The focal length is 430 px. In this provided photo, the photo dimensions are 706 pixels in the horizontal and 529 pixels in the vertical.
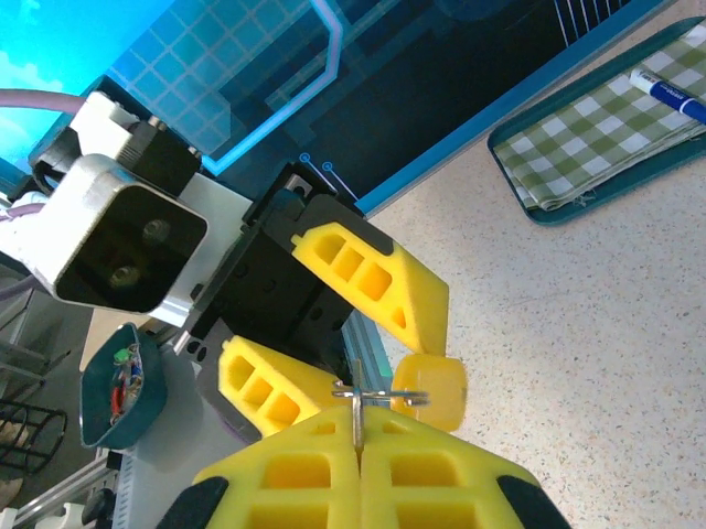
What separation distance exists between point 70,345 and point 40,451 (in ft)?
2.589

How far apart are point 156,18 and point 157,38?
0.92 inches

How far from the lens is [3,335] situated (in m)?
3.494

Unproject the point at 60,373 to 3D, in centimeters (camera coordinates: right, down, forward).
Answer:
(-208.0, 73.6, 301.9)

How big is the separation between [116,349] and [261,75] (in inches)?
25.75

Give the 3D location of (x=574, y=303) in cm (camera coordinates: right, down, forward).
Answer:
(23.9, 3.8, 46.7)

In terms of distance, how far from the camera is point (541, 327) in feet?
1.554

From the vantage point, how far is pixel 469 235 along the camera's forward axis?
1.968 ft

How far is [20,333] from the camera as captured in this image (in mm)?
3459

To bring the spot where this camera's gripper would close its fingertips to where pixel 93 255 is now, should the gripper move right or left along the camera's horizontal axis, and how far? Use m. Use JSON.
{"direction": "left", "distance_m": 0.078}

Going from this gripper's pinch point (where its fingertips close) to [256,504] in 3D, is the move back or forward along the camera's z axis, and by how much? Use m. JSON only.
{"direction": "back", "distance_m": 0.034}

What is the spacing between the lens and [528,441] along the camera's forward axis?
0.421 meters

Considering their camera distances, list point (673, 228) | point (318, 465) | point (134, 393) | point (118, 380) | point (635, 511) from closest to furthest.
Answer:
1. point (318, 465)
2. point (635, 511)
3. point (673, 228)
4. point (134, 393)
5. point (118, 380)

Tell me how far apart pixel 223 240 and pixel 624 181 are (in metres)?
0.497

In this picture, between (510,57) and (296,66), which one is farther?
(510,57)

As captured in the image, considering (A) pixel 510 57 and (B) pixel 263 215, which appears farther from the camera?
(A) pixel 510 57

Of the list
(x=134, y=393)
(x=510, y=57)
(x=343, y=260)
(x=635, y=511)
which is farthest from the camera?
(x=134, y=393)

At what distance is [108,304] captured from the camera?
0.139m

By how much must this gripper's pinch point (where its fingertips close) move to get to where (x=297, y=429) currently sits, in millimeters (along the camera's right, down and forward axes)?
(-12, -5, -13)

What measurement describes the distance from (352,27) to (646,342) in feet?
1.756

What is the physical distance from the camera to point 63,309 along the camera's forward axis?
3.630 m

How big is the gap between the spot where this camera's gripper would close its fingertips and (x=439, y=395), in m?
0.042

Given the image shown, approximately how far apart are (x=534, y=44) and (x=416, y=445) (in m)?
0.779

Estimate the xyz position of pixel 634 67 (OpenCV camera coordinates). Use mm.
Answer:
(376, -270, 573)

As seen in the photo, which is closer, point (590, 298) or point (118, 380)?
point (590, 298)

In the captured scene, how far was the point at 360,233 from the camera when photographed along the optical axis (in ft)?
0.490

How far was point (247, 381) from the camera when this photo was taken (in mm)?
152
